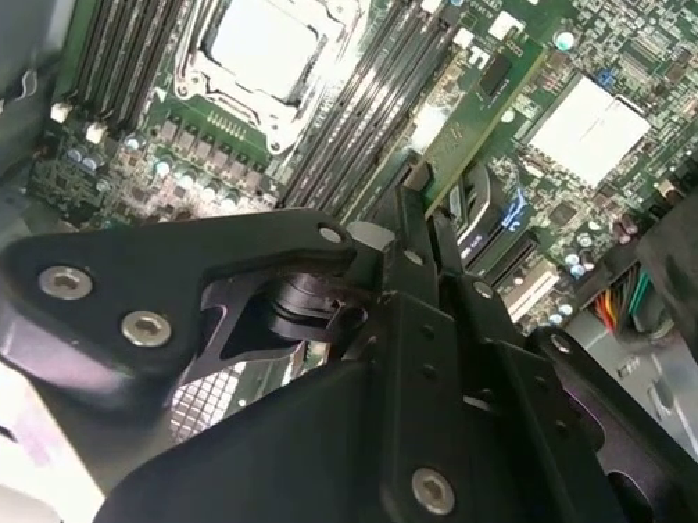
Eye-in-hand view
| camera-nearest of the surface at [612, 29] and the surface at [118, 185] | the surface at [612, 29] |
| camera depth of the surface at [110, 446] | 6.8cm |
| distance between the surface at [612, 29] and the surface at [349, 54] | 12.5cm |
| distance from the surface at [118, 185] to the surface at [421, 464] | 31.2cm |
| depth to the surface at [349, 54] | 26.8cm |
